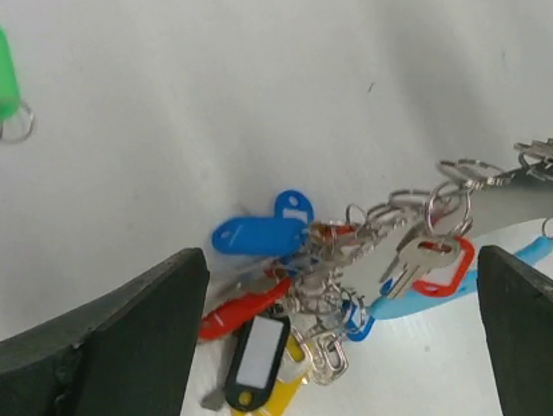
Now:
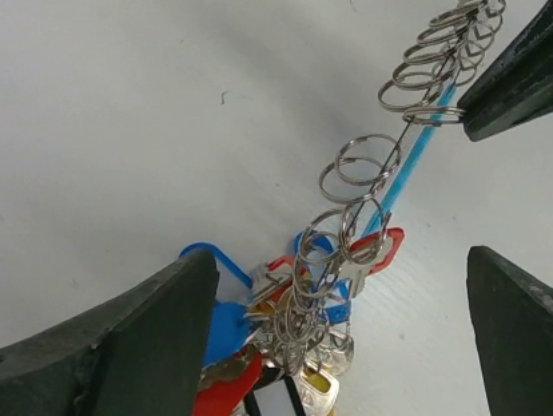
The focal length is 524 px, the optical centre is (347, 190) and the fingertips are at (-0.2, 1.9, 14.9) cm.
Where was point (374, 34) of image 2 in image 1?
[513, 92]
